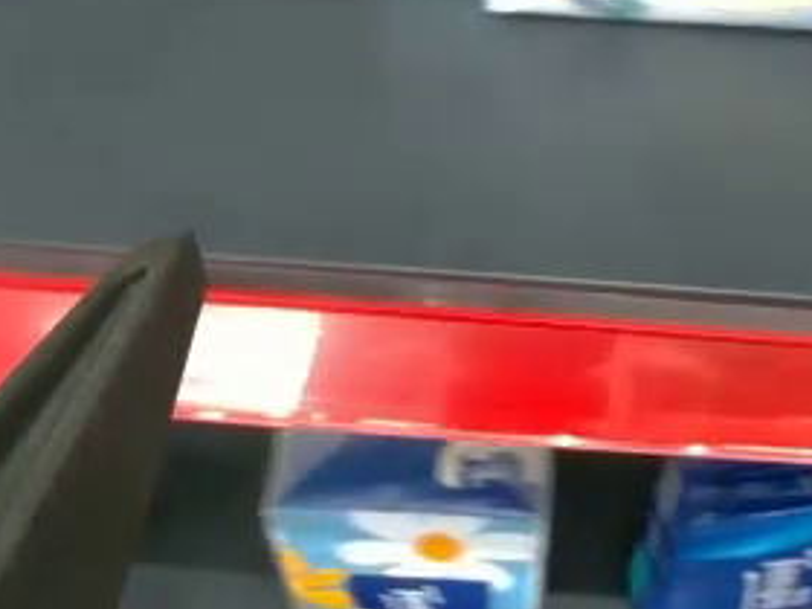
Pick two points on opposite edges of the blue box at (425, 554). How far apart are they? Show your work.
Physical span ≈ 13.7 cm
Opposite edges: (270, 542), (542, 564)
Span in pixels = sqrt((542 - 270)^2 + (564 - 542)^2) = 273 px
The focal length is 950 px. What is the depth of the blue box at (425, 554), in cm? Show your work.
Depth = focal length * physical span / span in pixels = 950 * 13.7 / 273 = 47.7 cm
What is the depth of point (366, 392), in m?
0.26
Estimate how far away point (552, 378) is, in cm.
25.8
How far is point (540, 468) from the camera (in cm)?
46.9
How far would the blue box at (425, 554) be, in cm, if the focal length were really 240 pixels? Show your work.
Depth = focal length * physical span / span in pixels = 240 * 13.7 / 273 = 12.0 cm
